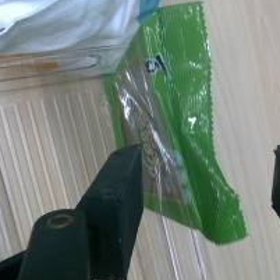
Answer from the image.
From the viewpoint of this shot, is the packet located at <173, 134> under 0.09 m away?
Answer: No
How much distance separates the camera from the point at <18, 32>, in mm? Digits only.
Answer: 177
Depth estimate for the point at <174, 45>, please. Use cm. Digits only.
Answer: 14.4
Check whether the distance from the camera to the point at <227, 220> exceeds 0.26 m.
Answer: No
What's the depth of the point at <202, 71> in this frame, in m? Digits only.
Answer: 0.143
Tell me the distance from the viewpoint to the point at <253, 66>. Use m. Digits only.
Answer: 0.312
